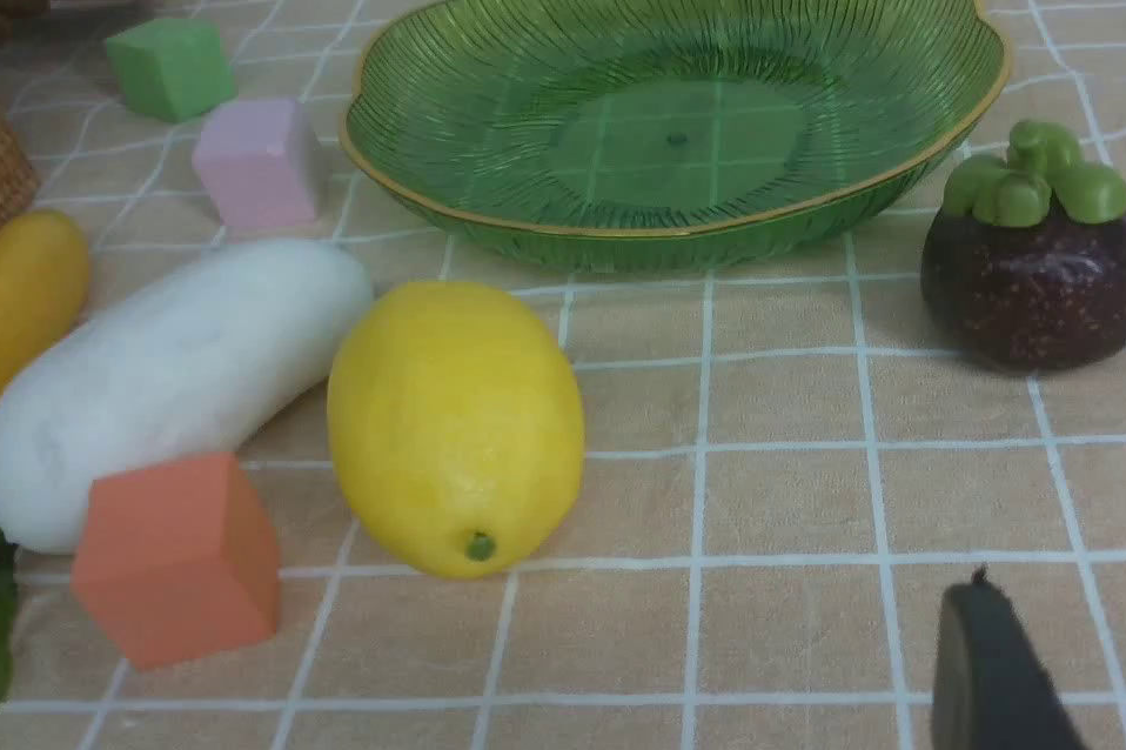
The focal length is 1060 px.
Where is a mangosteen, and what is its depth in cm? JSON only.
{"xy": [1039, 273], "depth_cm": 28.1}
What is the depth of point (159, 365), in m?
0.283
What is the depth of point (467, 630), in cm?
26.8
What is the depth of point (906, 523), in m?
0.278
